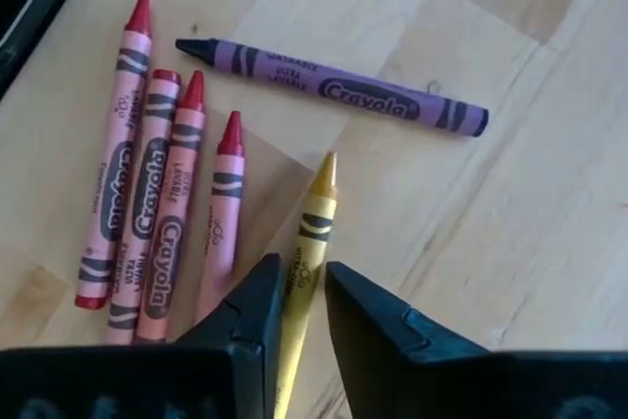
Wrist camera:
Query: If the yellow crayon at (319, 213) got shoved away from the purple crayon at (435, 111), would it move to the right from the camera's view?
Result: no
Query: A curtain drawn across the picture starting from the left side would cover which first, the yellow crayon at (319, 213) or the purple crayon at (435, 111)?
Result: the yellow crayon
